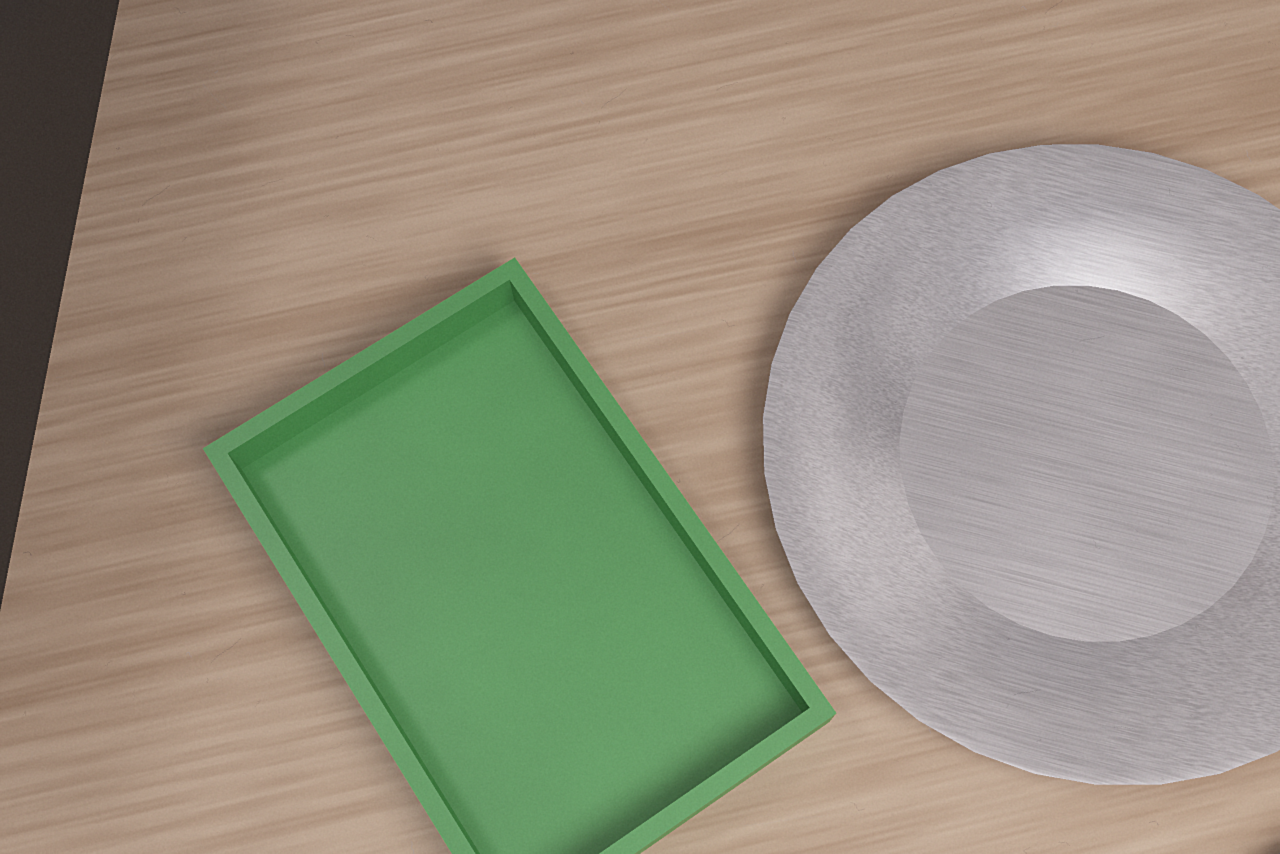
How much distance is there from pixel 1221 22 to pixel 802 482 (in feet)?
0.764

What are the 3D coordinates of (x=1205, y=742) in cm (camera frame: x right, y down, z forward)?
(16.8, 9.4, 47.3)

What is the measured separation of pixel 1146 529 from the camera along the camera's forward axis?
50.5 centimetres

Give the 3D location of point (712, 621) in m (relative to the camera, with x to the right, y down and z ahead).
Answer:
(0.023, 0.061, 0.498)

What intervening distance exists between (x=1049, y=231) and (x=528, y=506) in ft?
0.640

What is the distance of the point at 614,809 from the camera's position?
0.481m

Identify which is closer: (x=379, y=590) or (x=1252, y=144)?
(x=379, y=590)

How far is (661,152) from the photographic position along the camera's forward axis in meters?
0.551

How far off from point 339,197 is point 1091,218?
0.833 ft

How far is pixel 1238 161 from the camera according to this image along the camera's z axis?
1.799 ft

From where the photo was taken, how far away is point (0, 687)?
497 millimetres

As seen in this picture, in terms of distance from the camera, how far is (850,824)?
482mm

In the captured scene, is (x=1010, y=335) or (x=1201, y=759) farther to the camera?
(x=1010, y=335)

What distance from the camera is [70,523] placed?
1.684 ft

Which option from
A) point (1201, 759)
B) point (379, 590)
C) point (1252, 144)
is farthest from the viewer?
point (1252, 144)

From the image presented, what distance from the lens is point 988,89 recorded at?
55.8 centimetres

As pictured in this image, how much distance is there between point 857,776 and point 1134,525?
0.391 feet
